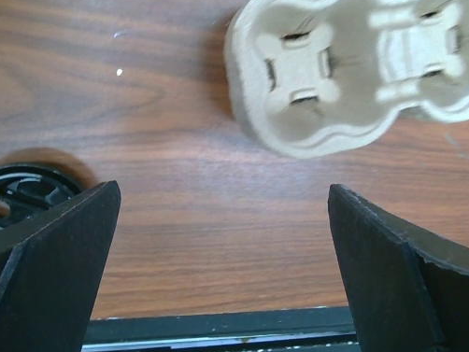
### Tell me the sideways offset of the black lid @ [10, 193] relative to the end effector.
Something like 15.0 cm to the left.

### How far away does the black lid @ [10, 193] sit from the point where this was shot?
24.6 cm or so.

